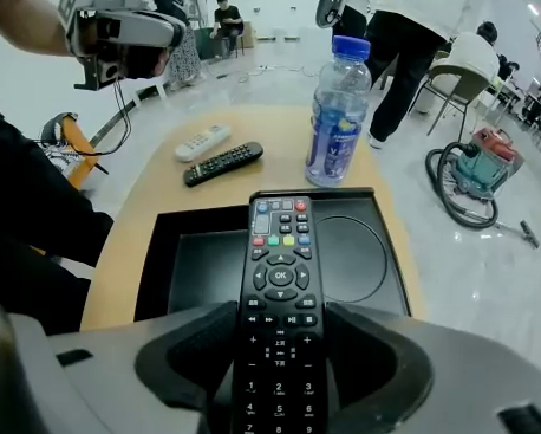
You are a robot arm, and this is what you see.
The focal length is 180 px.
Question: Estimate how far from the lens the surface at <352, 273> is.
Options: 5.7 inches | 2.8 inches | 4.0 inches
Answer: 5.7 inches

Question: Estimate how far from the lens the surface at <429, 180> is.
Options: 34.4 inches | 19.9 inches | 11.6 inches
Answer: 34.4 inches

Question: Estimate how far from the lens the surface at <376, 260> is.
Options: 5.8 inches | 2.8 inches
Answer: 5.8 inches

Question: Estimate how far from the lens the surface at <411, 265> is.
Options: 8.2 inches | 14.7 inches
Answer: 8.2 inches

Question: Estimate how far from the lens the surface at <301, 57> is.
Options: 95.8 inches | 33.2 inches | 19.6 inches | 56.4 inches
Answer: 95.8 inches

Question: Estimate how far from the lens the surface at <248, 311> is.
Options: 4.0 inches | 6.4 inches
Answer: 4.0 inches

